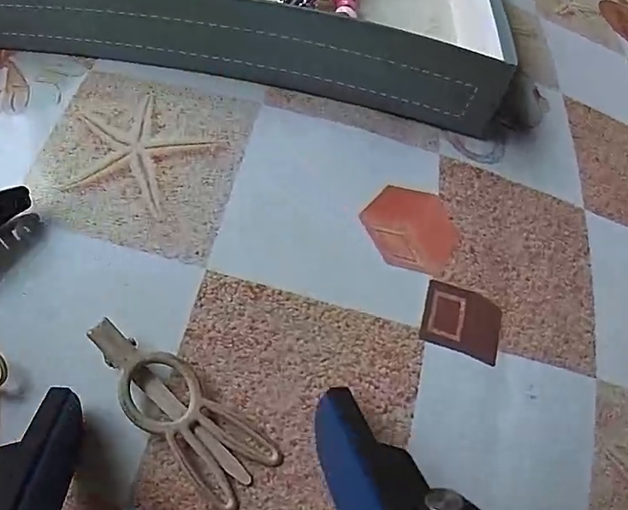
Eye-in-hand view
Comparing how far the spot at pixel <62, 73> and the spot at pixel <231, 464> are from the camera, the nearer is the spot at pixel <231, 464>.
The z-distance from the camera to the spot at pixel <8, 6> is 150mm.
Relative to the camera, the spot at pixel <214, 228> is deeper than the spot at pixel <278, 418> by 22mm.
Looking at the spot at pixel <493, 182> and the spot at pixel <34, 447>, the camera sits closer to the spot at pixel <34, 447>.
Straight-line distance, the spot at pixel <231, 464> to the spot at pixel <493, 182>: 129mm.
